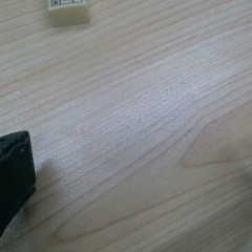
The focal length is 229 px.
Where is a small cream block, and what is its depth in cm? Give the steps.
Location: (68, 12)
Endpoints: (48, 13), (88, 13)
Size in the image = 88 − 48 = 40 px
Physical size ≈ 2.3 cm
Depth = focal length × physical size ÷ size in the image = 229 × 2.3 ÷ 40 = 13.2 cm
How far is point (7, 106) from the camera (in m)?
0.113
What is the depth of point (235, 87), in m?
0.118
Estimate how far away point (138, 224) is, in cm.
9.0
